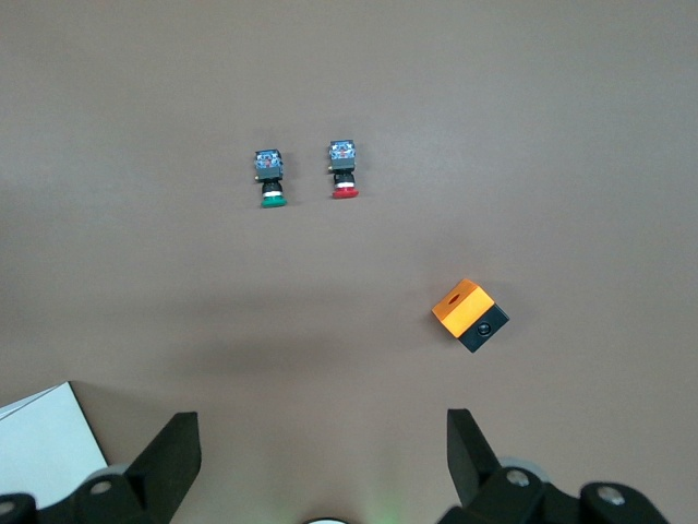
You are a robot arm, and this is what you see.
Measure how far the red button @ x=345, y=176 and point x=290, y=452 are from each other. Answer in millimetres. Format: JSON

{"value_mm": 450}

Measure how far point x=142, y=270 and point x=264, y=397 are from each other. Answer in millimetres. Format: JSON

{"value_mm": 277}

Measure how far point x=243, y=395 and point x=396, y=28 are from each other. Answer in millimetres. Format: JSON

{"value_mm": 602}

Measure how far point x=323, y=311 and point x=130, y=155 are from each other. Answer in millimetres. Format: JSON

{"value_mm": 374}

